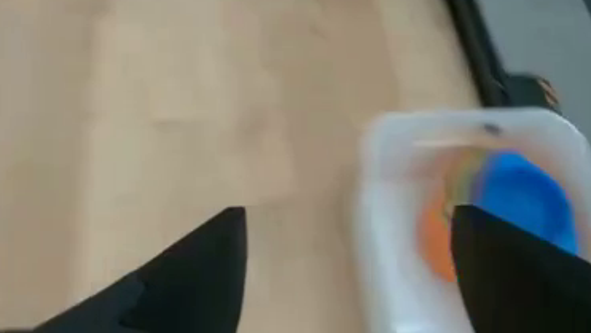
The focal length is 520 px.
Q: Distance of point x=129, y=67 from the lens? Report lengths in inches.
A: 14.9 in.
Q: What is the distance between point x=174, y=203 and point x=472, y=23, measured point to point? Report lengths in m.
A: 0.289 m.
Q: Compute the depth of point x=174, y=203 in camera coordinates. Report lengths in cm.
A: 33.8 cm.
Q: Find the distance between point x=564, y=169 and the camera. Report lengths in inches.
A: 12.2 in.
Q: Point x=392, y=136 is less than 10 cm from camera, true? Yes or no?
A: No.
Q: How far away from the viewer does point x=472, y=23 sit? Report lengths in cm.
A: 43.3 cm.
